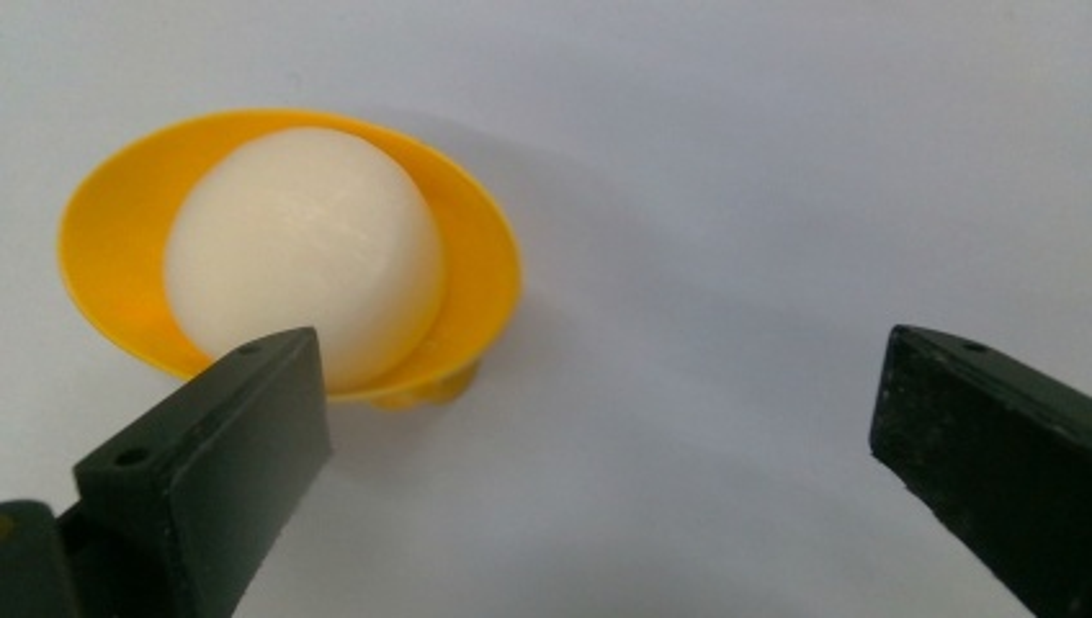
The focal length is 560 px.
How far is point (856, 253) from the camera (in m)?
0.181
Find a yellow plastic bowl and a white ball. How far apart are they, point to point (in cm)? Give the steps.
Yellow plastic bowl: pixel (127, 199), depth ≈ 15.5 cm
White ball: pixel (305, 248), depth ≈ 13.2 cm
Difference in the image plane ≈ 6.2 cm
Depth difference = 15.5 − 13.2 = 2.3 cm
Total distance = √(difference in the image plane² + depth difference²) = √(6.2² + 2.3²) = 6.6 cm
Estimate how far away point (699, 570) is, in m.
0.160
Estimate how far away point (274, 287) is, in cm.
13.1
